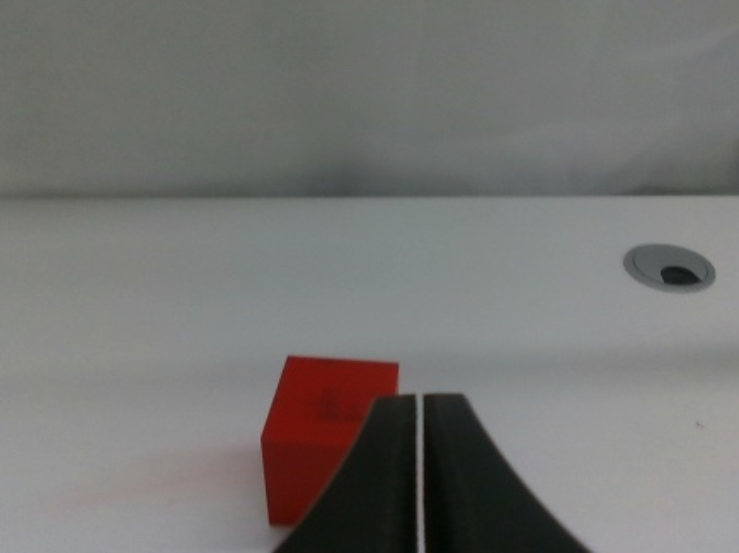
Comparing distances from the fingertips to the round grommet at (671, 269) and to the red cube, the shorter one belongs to the red cube.
